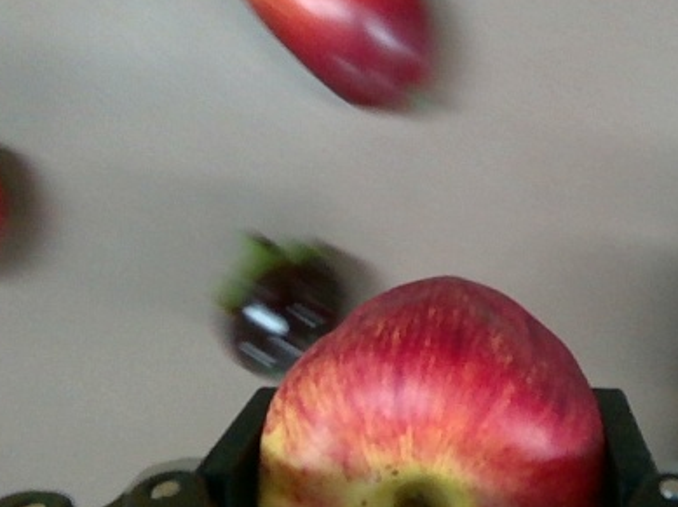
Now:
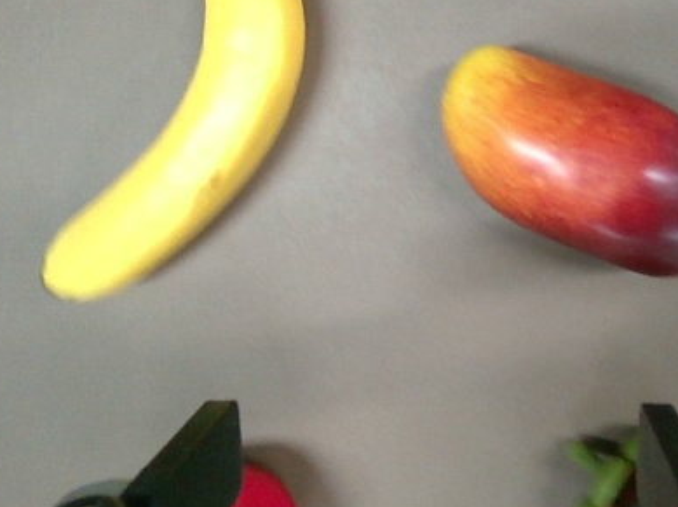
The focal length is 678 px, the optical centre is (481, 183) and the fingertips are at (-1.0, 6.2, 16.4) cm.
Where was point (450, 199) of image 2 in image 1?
out of view
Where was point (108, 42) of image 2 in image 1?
out of view
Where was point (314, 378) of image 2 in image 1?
[63, 104]
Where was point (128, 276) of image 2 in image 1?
out of view
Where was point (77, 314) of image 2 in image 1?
out of view
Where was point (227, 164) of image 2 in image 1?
out of view
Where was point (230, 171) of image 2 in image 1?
out of view
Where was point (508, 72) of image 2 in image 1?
out of view
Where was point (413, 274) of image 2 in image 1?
[177, 44]
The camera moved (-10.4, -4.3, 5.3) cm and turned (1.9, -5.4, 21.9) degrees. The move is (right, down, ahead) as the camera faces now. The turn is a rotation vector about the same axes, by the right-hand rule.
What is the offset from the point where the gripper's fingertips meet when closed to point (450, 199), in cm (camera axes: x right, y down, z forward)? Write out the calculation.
Match in image 1: out of view, so can't triangulate
Estimated depth ≈ 30.1 cm
Right of the camera = (x − centre x) × depth / focal length = (450 − 481) × 30.1 / 678 = -1.4 cm
Down from the camera = (y − centre y) × depth / focal length = (199 − 183) × 30.1 / 678 = 0.7 cm
Offset = (right, down, depth) − fingertips = (-1.4, 0.7, 30.1) − (-1.0, 6.2, 16.4) = (-0.4, -5.5, 13.7) cm
Between the fingers? no
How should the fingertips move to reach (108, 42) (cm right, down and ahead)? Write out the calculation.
Match in image 1: out of view, so can't triangulate
Estimated depth ≈ 30.7 cm
Right of the camera ≈ -17.1 cm
Down from the camera ≈ -6.4 cm
Offset = (right, down, depth) − fingertips = (-17.1, -6.4, 30.7) − (-1.0, 6.2, 16.4) = (-16.1, -12.6, 14.3) cm
Between the fingers? no
